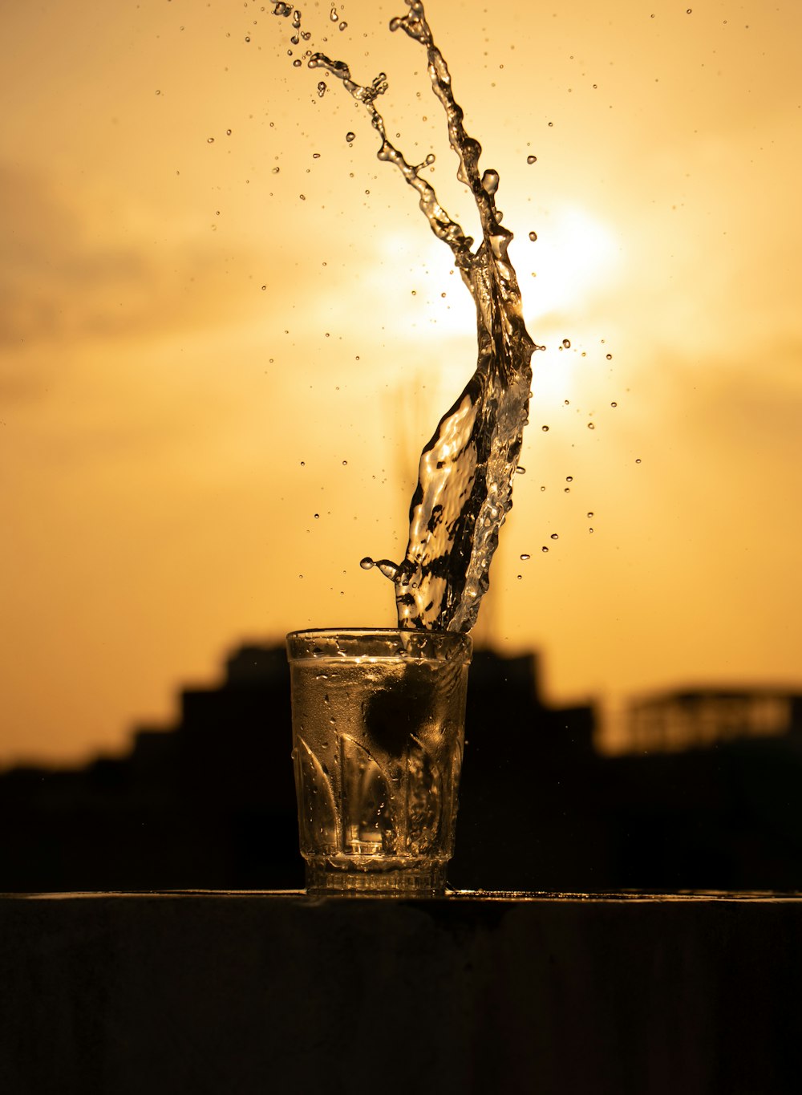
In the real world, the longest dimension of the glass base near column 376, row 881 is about 53 mm.
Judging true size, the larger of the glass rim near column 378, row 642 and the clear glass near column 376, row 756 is the clear glass.
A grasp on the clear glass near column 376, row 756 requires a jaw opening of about 63 mm.
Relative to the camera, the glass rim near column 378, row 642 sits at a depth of 770 mm.
